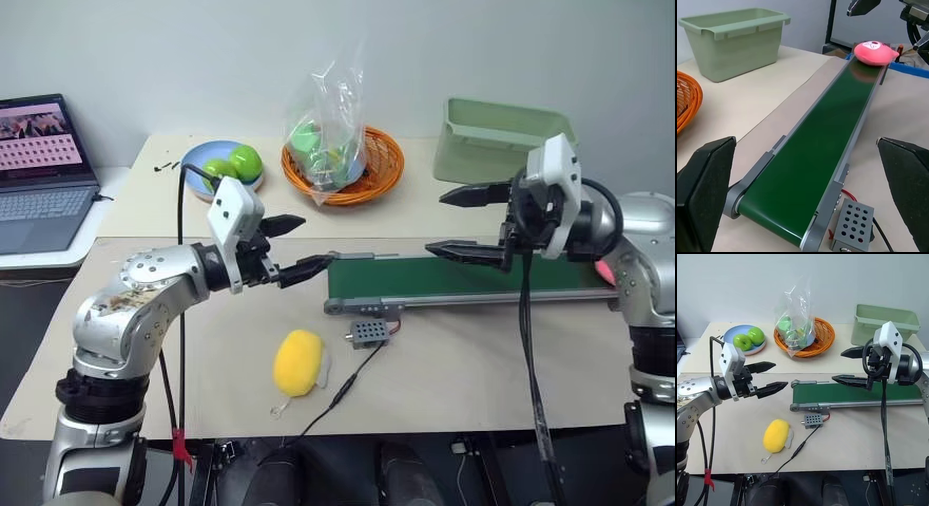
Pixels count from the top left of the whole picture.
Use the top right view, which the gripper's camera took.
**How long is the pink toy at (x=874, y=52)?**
9.8 centimetres

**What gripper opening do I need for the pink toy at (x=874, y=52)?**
6.3 centimetres

